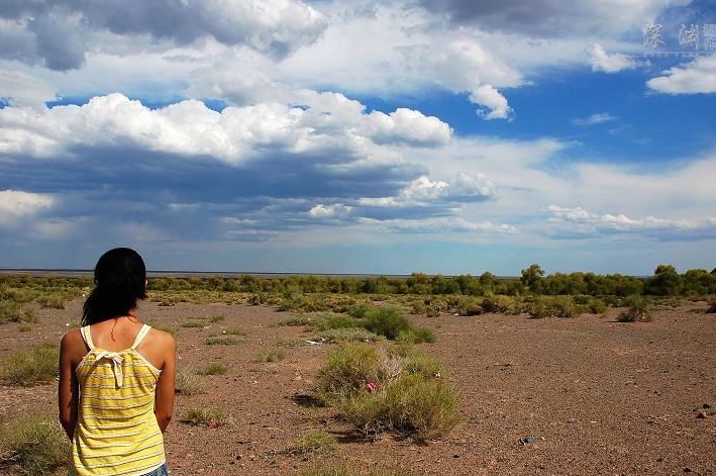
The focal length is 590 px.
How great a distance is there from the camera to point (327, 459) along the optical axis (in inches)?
291

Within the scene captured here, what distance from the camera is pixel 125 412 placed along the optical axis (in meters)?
2.88

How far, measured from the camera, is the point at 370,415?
869 centimetres

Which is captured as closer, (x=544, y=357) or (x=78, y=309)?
(x=544, y=357)

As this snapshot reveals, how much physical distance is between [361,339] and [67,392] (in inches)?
704

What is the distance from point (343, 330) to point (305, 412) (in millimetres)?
11747

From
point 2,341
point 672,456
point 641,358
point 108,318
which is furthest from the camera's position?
point 2,341

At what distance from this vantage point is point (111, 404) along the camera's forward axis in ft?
9.36

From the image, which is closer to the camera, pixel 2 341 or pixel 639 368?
pixel 639 368

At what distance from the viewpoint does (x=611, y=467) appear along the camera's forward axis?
6992 mm

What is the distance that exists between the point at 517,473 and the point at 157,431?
16.8 ft

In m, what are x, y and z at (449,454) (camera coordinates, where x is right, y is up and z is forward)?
(1.21, -2.86, 7.68)

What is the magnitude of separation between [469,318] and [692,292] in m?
30.1

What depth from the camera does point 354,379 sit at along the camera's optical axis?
11.1m

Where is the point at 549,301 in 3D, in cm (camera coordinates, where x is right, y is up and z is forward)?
(1054, -351, 3188)

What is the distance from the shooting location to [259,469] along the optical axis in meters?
7.08

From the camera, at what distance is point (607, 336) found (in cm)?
2215

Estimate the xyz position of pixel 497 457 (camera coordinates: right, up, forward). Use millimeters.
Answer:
(1805, -2839, 7510)

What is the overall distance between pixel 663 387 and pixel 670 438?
4354 millimetres

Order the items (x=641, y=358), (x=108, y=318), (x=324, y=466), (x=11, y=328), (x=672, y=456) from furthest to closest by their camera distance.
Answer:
1. (x=11, y=328)
2. (x=641, y=358)
3. (x=672, y=456)
4. (x=324, y=466)
5. (x=108, y=318)

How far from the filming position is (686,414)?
9.65m

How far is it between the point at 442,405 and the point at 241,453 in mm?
2920

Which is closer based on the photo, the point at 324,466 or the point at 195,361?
the point at 324,466
